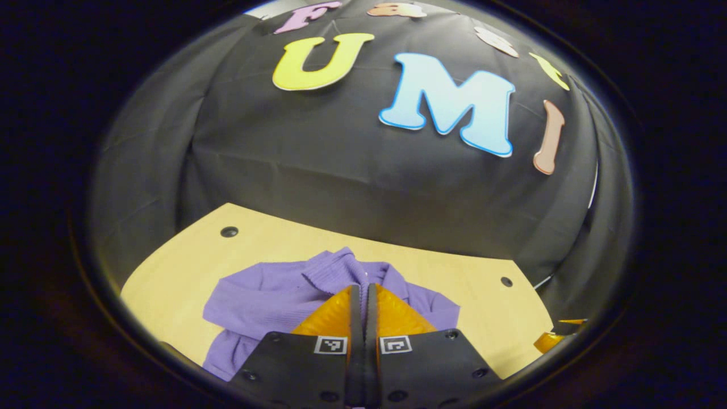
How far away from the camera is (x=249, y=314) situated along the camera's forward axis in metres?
0.206

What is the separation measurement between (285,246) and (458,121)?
24.25 inches

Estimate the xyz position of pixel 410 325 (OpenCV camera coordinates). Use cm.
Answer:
(2.6, 7.4, 7.9)

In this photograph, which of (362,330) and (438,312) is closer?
(362,330)

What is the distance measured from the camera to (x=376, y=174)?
1.647ft

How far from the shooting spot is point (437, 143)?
43.8 centimetres

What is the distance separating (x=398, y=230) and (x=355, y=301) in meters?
0.460

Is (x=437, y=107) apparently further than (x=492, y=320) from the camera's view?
Yes

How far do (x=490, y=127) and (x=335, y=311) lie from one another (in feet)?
1.930

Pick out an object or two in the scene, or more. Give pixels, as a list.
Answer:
- sleeve cuff (335, 269)

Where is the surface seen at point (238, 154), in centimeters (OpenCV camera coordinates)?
(-49.4, -24.2, 56.7)

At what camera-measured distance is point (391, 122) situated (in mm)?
445

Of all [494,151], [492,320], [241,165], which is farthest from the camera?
[241,165]

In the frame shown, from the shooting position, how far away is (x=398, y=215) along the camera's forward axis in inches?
21.01

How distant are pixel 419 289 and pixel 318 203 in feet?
1.349

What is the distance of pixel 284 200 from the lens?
1.926 feet

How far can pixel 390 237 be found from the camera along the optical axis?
568 millimetres

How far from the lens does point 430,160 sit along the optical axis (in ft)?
1.506
